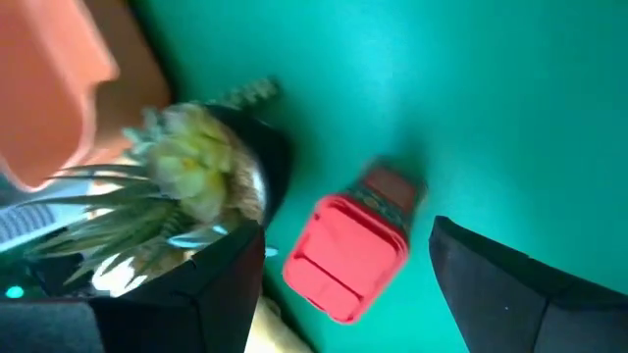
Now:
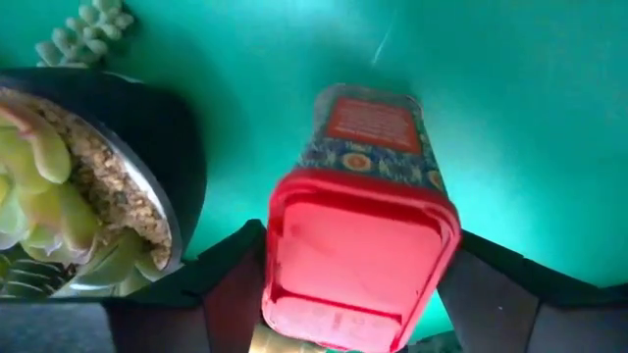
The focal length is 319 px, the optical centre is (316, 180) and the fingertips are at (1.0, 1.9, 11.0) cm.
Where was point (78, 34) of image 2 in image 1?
[246, 92]
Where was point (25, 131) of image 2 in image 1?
[227, 143]
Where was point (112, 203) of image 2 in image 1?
[237, 191]
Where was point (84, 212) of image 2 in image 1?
[224, 192]
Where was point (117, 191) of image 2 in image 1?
[243, 186]
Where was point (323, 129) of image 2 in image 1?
[361, 180]
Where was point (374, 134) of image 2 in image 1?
[387, 194]
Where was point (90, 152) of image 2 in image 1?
[239, 160]
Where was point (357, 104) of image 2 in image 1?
[387, 174]
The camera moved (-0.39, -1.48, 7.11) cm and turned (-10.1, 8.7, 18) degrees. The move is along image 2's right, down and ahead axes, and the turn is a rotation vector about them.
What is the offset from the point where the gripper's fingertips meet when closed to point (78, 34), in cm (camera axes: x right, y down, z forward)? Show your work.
In image 1: (246, 92)
Lens distortion: small
With the camera's turn undone = (246, 92) rotated by (10.1, -8.7, -18) degrees = (151, 60)
Disparity in x = 151 − 78 = 73 px
Pixels from centre = 151 − 316 = -165 px
Depth = (focal length × move right − pixels from centre × move ahead) / disparity = (319 × (-0.39) − (-165) × 7.11) / 73 = (-124.41 − (-1173.15)) / 73 = 1048.74 / 73 = 14.4 cm
Right of the camera ≈ -10.9 cm
Down from the camera ≈ -6.7 cm
From the fingertips = (right, down, depth) − fingertips = (-10.9, -6.7, 14.4) − (1.0, 1.9, 11.0) = (-11.9, -8.6, 3.4) cm
If I closed now, would that point be between the fingertips? no
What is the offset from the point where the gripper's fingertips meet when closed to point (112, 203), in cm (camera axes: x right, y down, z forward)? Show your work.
In image 1: (237, 191)
Lens distortion: small
With the camera's turn undone = (237, 191) rotated by (10.1, -8.7, -18) degrees = (182, 168)
Disparity in x = 182 − 112 = 70 px
Pixels from centre = 182 − 316 = -134 px
Depth = (focal length × move right − pixels from centre × move ahead) / disparity = (319 × (-0.39) − (-134) × 7.11) / 70 = (-124.41 − (-952.74)) / 70 = 828.33 / 70 = 11.8 cm
Right of the camera = (x − centre x) × depth / focal length = (112 − 316) × 11.8 / 319 = -7.5 cm
Down from the camera = (y − centre y) × depth / focal length = (203 − 180) × 11.8 / 319 = 0.9 cm
From the fingertips = (right, down, depth) − fingertips = (-7.5, 0.9, 11.8) − (1.0, 1.9, 11.0) = (-8.5, -1.0, 0.8) cm
If I closed now, would that point be between the fingertips? no
